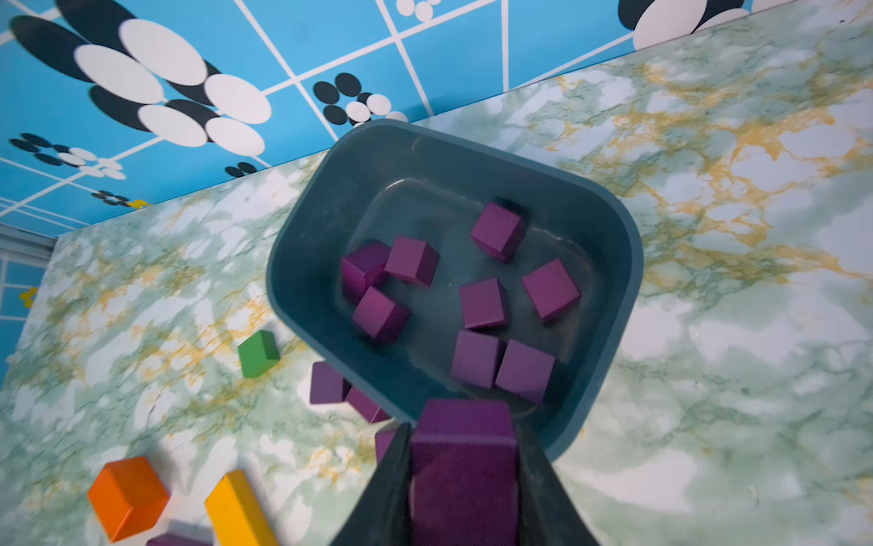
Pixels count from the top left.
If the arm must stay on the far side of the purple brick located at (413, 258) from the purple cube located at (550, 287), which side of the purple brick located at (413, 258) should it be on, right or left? left
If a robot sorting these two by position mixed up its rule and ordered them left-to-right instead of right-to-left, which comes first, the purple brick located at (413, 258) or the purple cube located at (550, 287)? the purple brick
